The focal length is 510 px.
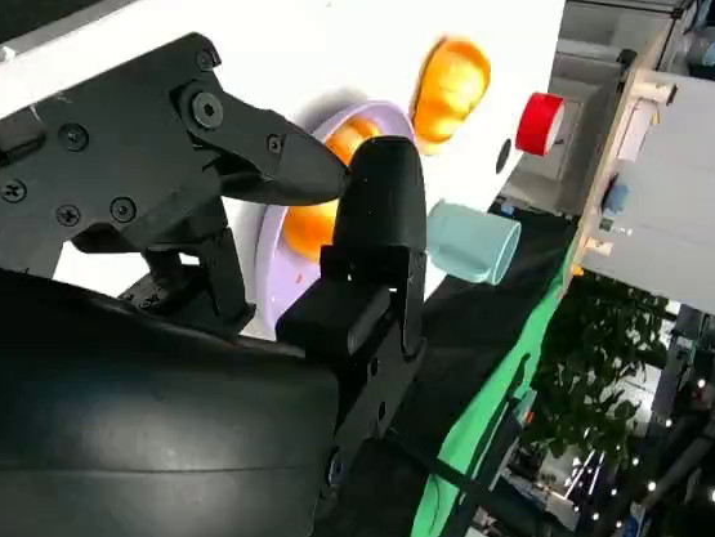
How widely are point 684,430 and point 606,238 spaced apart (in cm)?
297.6

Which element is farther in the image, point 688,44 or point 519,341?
point 688,44

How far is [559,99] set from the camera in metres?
0.820

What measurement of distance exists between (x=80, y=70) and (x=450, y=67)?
326 millimetres

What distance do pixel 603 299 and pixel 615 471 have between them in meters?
1.812

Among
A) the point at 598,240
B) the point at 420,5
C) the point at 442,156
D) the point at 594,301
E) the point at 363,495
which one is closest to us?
the point at 420,5

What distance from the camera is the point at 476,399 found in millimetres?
1017

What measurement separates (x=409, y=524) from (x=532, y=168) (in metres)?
1.911

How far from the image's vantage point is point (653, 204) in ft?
7.859

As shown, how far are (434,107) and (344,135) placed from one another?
0.152m

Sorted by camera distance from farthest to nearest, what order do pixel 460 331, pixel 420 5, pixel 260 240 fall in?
pixel 460 331 → pixel 420 5 → pixel 260 240

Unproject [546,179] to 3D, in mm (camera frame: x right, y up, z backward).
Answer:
(877, 414, -2351)

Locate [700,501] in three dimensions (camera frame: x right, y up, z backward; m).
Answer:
(2.915, -1.990, -4.343)

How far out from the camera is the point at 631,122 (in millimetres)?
2135

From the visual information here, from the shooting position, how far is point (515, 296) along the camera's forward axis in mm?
1100

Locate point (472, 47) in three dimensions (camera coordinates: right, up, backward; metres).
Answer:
(0.103, 0.200, -0.452)

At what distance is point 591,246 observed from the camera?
244.3 centimetres

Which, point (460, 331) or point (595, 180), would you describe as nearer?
point (460, 331)

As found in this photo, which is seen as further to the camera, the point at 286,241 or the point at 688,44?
the point at 688,44

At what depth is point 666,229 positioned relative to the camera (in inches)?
95.99

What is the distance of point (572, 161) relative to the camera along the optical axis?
228.7cm

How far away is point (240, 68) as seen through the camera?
0.260 metres

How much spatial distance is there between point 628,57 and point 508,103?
183.2 cm
